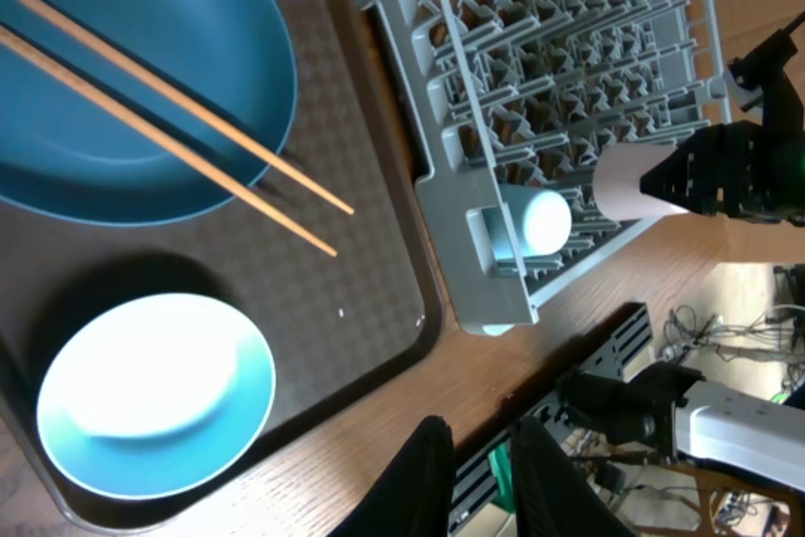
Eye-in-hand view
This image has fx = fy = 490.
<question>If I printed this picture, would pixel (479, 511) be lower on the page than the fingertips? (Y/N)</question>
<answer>Y.</answer>
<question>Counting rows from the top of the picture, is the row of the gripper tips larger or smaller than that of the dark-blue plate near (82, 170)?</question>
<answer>Larger.</answer>
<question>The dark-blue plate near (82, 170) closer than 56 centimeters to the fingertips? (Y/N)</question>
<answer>Y.</answer>
